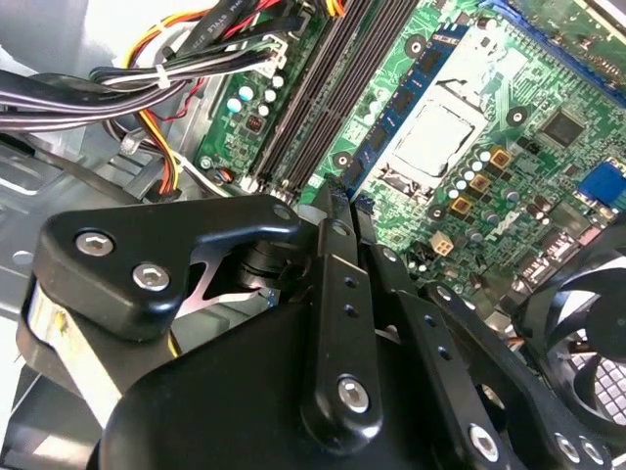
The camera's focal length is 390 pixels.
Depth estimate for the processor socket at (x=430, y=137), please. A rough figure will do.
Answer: 0.23 m
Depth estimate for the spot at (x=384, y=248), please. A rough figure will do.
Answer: 0.13 m
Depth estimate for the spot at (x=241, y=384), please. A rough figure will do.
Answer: 0.06 m
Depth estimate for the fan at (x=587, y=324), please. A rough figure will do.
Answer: 0.20 m
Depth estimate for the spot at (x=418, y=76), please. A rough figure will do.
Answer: 0.16 m
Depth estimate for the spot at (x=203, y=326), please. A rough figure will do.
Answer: 0.29 m
